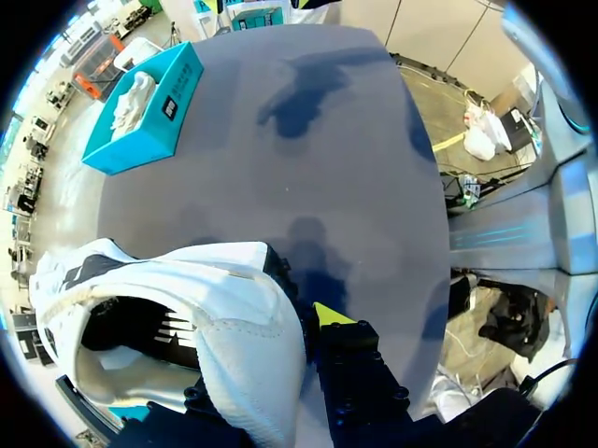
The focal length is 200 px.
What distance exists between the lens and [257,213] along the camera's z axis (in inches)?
14.58

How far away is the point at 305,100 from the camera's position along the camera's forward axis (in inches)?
16.01

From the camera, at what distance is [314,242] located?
36.0 cm

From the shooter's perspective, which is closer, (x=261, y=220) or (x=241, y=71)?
(x=261, y=220)

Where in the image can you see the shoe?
[234,309]

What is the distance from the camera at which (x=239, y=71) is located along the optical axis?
432 millimetres

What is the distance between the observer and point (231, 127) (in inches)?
15.76

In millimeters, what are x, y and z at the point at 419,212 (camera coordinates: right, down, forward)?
(259, -34, 363)

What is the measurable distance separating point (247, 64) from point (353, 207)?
0.536 m

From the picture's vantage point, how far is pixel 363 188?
373 millimetres

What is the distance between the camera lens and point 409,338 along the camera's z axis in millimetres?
326

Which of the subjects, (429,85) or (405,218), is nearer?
(405,218)

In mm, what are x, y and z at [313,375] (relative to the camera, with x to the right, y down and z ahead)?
(33, 301, 321)

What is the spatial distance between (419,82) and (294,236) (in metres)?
2.189

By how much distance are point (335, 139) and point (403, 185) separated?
17.5 centimetres

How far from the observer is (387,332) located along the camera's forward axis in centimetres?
33.1

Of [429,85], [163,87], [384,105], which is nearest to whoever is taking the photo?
[163,87]

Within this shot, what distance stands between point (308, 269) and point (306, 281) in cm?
2.3
